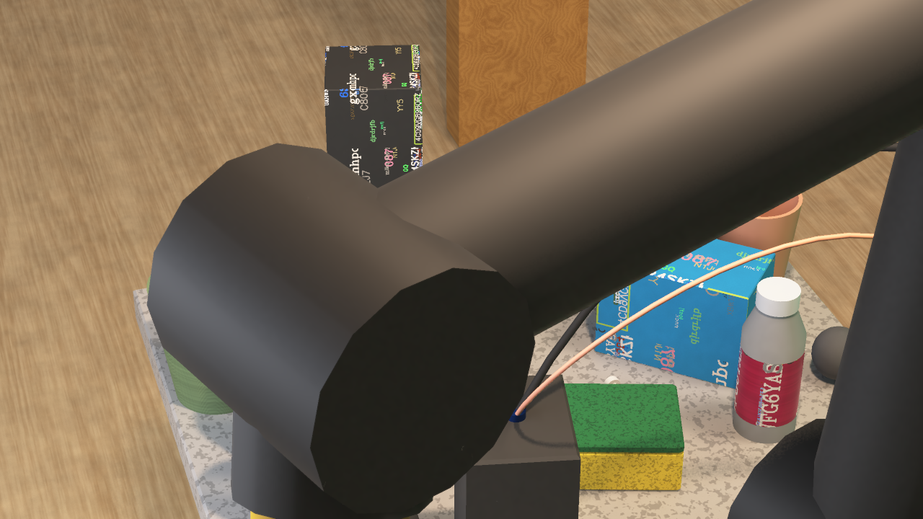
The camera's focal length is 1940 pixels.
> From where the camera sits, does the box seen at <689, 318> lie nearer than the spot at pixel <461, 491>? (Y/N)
N
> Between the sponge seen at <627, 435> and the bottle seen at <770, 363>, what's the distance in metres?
0.11
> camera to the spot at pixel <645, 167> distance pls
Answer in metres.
0.76
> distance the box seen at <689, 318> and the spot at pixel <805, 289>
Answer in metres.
0.16
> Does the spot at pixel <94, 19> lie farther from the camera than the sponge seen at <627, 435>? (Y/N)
Y
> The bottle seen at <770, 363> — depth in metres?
1.34
